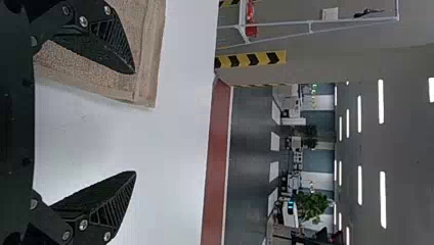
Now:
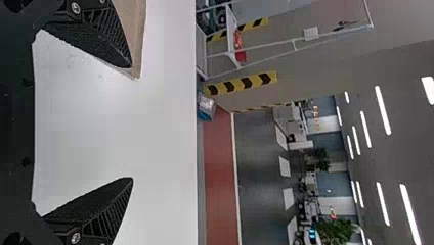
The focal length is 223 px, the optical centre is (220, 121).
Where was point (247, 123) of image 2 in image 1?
[245, 97]
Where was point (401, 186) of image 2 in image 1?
[381, 173]
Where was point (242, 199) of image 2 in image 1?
[231, 172]
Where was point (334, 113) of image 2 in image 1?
[331, 93]
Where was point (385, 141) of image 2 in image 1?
[376, 129]
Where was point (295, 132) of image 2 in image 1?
[290, 108]
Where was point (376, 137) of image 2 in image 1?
[367, 123]
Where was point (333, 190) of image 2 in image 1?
[315, 166]
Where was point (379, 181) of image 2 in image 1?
[361, 165]
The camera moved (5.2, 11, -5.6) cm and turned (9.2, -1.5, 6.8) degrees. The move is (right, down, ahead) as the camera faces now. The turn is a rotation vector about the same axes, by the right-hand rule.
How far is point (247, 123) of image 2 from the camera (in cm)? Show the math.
Same point in image 1: (245, 97)
Lens distortion: small
Without the rotation = (245, 97) rotated by (-9.2, 1.5, -6.8) degrees = (250, 130)
Shift in y = 130 - 123 = 7 px, too small to triangulate
Depth ≈ 394.8 cm
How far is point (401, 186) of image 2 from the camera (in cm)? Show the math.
Same point in image 1: (381, 173)
Lens distortion: small
Without the rotation = (381, 173) rotated by (-9.2, 1.5, -6.8) degrees = (405, 192)
Shift in y = 192 - 186 = 6 px, too small to triangulate
Depth ≈ 502.2 cm
